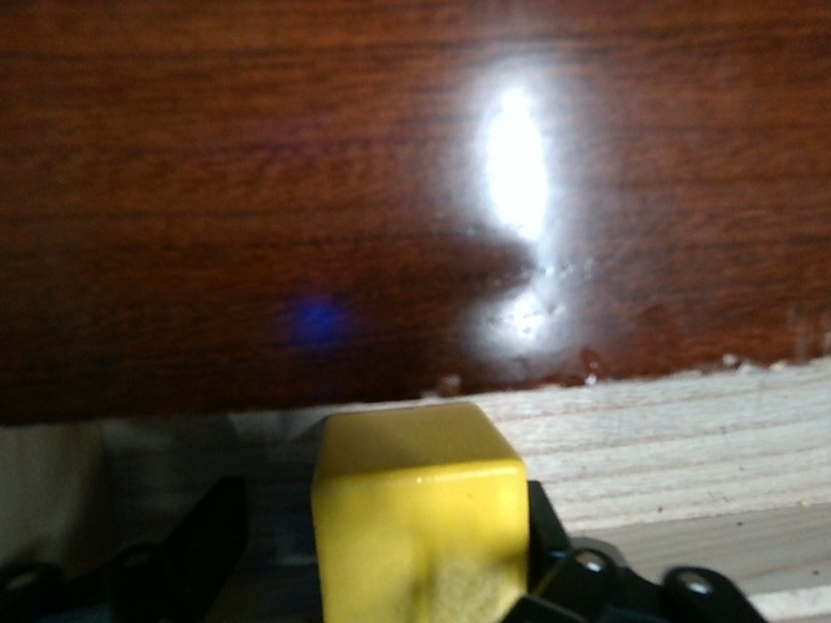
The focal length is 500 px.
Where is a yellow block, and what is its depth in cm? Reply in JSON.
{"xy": [420, 489], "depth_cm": 12.0}
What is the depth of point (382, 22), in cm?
9.6
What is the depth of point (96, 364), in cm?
9.8
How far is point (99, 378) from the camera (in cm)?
9.8
